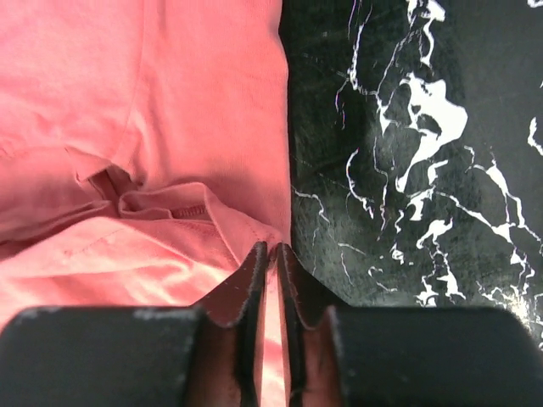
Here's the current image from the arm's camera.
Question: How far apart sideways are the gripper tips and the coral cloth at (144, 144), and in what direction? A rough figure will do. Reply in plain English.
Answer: Measured sideways from the fingers, the position of the coral cloth at (144, 144) is 6 centimeters to the left.

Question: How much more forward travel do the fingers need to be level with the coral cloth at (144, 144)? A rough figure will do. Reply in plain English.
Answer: Depth-wise, along the approach, the coral cloth at (144, 144) lies in front of the fingers by 5 centimeters.

